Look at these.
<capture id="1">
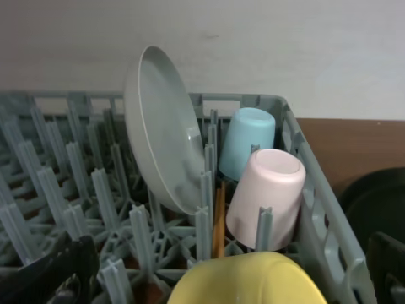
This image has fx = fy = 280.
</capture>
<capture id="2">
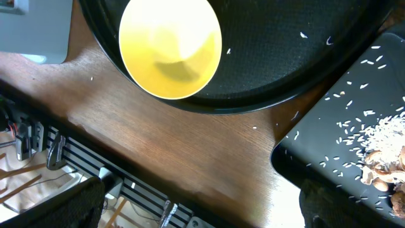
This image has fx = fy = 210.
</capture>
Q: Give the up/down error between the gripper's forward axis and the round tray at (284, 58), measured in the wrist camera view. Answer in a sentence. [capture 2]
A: The up/down move of the end effector in its own frame that lines it up with the round tray at (284, 58) is 0.032 m up.
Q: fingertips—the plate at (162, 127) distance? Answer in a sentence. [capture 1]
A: Distance from the claw tips to the plate at (162, 127) is estimated at 0.256 m.
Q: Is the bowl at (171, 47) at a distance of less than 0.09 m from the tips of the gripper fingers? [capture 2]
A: no
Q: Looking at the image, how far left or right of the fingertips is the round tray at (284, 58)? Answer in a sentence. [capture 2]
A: The side-to-side move that centers the gripper on the round tray at (284, 58) is 0.095 m to the right.
